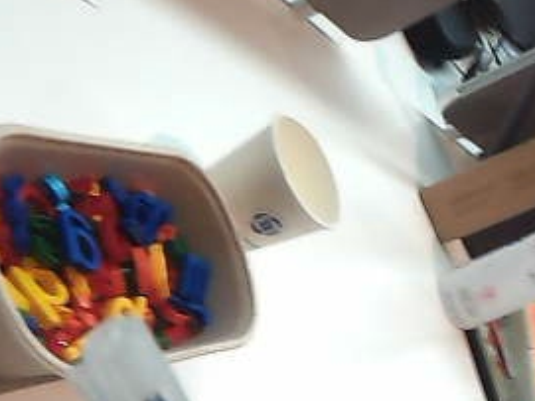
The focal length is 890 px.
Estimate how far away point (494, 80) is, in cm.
108.2
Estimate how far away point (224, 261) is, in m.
0.501
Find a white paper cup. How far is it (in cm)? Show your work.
Location: (275, 182)
Endpoints: (253, 137), (299, 233)
Size in the image = √((299 - 253)² + (233 - 137)²) = 106 px
True size ≈ 6.1 cm
Distance = focal length · true size / size in the image = 890 · 6.1 / 106 = 51.2 cm
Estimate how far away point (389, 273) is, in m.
0.829
